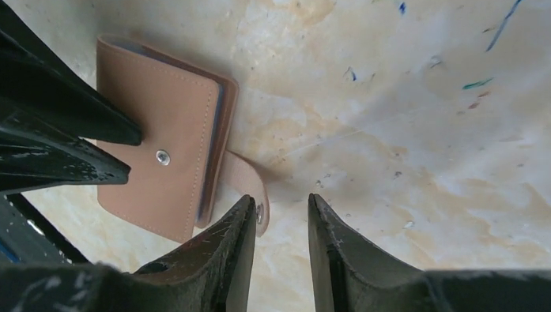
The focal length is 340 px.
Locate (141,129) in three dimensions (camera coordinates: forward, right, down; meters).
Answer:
(0.186, -0.072, -0.014)

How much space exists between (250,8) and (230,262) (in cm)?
11.9

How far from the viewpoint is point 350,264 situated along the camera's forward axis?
7.6 cm

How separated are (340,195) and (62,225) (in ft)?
0.778

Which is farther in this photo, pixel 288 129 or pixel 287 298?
pixel 287 298

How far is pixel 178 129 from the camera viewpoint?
180 millimetres

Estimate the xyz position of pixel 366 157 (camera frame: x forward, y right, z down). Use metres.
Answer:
(0.169, 0.046, 0.001)

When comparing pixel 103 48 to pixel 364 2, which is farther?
pixel 103 48

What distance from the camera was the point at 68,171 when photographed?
160mm

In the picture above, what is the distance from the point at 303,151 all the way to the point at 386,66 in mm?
60

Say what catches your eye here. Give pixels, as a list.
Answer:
- strap (251, 188)

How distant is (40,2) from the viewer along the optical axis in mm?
199

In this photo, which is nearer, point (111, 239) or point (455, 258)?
point (455, 258)

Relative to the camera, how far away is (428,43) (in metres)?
0.139

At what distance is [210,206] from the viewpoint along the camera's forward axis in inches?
8.24

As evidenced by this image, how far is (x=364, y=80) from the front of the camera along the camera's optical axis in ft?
0.505

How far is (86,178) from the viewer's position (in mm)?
166

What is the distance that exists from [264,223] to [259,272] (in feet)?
0.152
